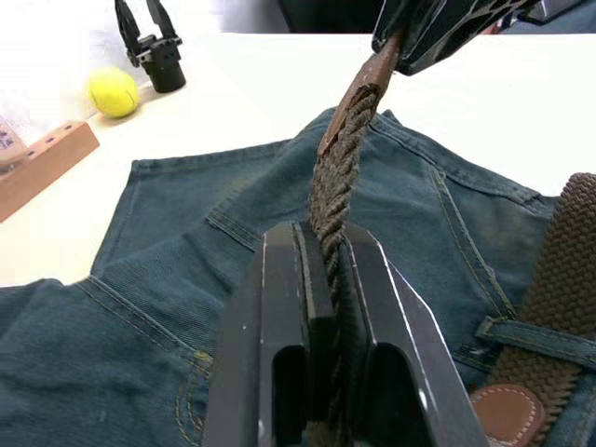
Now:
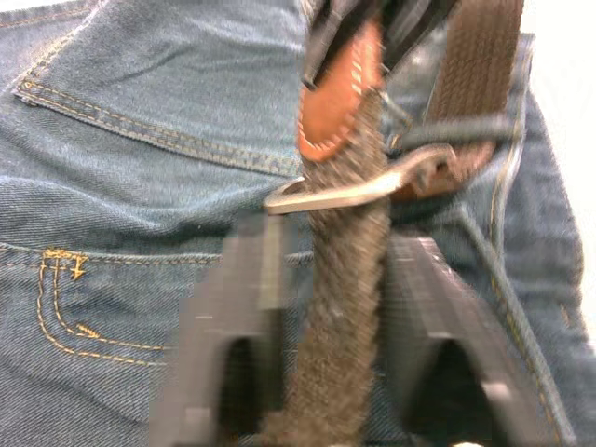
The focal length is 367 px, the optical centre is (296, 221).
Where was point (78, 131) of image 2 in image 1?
[238, 252]
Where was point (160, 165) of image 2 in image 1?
hidden
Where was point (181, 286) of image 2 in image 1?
hidden
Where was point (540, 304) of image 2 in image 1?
out of view
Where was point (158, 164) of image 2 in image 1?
hidden
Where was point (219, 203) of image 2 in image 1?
hidden
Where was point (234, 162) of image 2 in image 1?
hidden
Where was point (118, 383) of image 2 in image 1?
out of view
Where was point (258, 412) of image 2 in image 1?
on the gripper
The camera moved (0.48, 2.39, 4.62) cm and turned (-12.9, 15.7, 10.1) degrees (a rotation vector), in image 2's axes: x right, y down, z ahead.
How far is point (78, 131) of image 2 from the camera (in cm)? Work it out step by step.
Same point in image 1: (238, 252)
Lens distortion: small
Corrected for the turn = (238, 252) rotated by (12.9, -15.7, -10.1) degrees = (127, 188)
Parallax in y = 188 − 131 = 57 px
Pixels from centre = 188 − 221 = -33 px
Depth = (focal length × move down − pixels from centre × move ahead) / parallax = (367 × 2.39 − (-33) × 4.62) / 57 = (877.13 − (-152.46)) / 57 = 1029.59 / 57 = 18.1 cm
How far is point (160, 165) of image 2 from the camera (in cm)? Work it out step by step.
Same point in image 1: hidden, so can't triangulate
Estimated depth ≈ 16.7 cm
